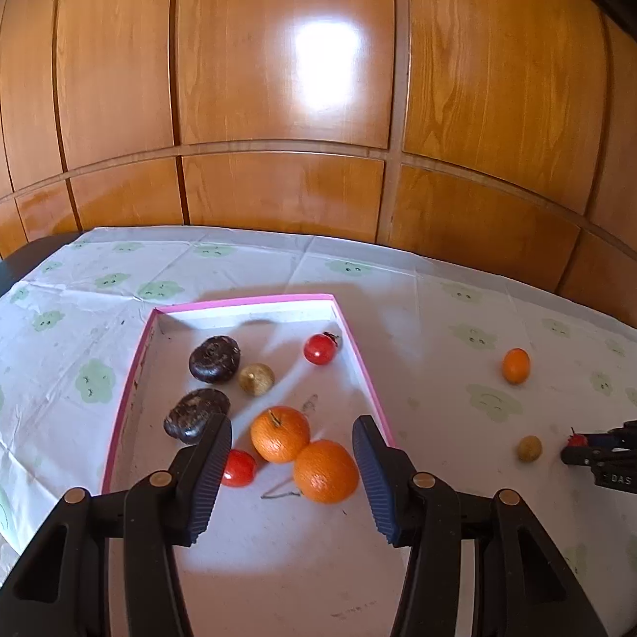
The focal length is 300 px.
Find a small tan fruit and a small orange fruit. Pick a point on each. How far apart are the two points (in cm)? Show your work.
Small tan fruit: at (256, 379), depth ~ 22.9 cm
Small orange fruit: at (324, 470), depth ~ 16.0 cm
Offset across the image ~ 6.3 cm
Depth offset = 22.9 - 16.0 = 6.9 cm
Total distance = sqrt(offset across the image**2 + depth offset**2) = sqrt(6.3**2 + 6.9**2) = 9.3 cm
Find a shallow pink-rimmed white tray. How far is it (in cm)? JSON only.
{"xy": [291, 565], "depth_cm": 14.6}
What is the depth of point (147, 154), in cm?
47.1
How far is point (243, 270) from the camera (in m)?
0.40
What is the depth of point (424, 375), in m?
0.27
